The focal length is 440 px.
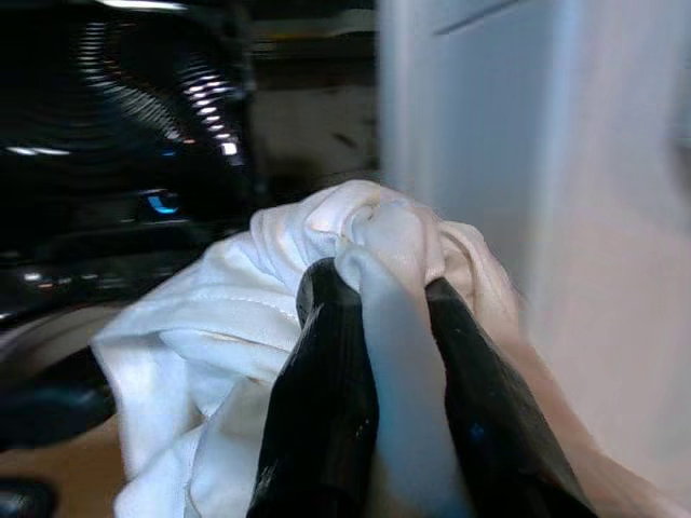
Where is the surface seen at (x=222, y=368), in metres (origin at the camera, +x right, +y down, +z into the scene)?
(-0.032, 0.030, 0.115)

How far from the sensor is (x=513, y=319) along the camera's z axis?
0.11 meters

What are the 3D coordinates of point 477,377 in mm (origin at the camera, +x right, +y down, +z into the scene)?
(19, 17, 62)

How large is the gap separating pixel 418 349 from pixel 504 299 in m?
0.05

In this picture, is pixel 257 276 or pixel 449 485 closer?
pixel 449 485

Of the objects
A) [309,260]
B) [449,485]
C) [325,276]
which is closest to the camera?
[449,485]

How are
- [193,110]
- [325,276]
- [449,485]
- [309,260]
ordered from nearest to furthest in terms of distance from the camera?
[449,485] < [325,276] < [309,260] < [193,110]

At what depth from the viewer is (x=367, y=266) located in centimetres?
7.5

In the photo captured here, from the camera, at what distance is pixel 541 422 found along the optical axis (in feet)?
0.20

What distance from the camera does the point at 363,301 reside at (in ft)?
0.23

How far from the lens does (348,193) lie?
10.9 centimetres

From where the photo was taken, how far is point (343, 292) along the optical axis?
74 millimetres

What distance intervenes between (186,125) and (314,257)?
644 mm

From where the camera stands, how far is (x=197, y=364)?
120 millimetres

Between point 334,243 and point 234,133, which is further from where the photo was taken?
point 234,133

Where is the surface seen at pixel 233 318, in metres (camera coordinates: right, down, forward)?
(-0.030, 0.017, 0.116)

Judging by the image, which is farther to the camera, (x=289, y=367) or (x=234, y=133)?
(x=234, y=133)

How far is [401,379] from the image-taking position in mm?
62

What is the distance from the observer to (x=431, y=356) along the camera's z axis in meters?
0.06

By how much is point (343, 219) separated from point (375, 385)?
0.162ft

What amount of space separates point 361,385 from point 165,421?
100mm
